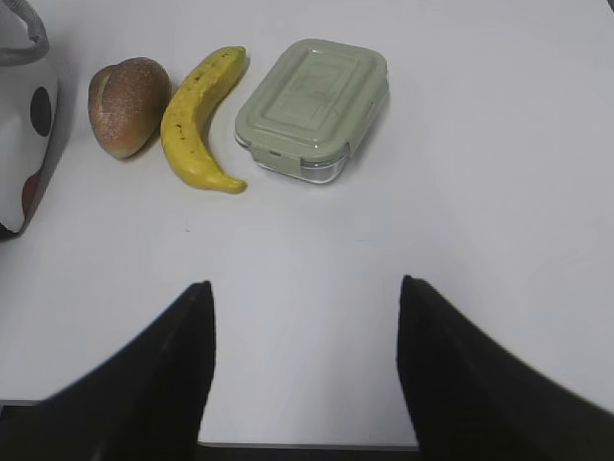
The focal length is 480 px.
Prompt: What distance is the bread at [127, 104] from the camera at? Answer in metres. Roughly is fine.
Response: ~0.44 m

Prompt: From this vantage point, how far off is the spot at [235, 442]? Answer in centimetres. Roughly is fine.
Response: ~33 cm

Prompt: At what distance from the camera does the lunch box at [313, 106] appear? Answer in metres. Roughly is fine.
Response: ~0.41 m

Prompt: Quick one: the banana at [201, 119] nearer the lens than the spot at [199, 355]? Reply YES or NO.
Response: NO

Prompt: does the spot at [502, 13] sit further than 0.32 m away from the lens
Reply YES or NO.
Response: YES

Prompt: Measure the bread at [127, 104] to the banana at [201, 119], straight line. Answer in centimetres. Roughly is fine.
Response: ~7 cm

